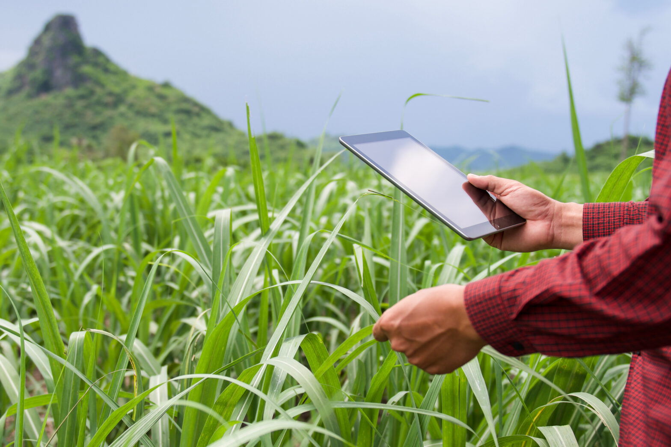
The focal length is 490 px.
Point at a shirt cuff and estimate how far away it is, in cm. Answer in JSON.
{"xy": [494, 315], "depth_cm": 52.2}
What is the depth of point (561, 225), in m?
0.852
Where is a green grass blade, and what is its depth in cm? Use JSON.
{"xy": [577, 137], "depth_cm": 99.9}
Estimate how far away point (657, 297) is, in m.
0.461
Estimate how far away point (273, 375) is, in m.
0.735
